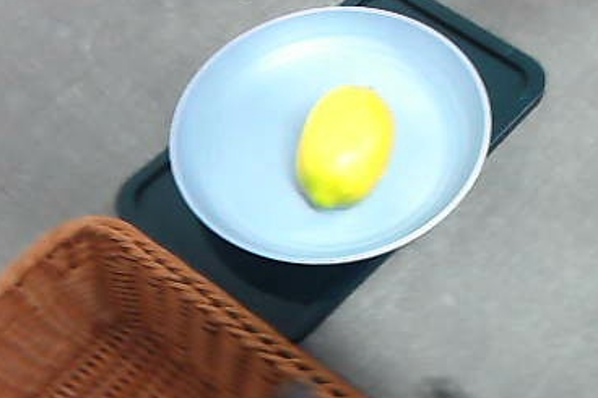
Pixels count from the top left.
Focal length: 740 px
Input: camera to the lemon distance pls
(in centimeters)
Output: 42.6 centimeters.
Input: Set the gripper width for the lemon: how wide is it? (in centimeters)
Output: 5.5 centimeters.
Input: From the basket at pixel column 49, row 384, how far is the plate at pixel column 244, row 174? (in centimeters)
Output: 17.1 centimeters.
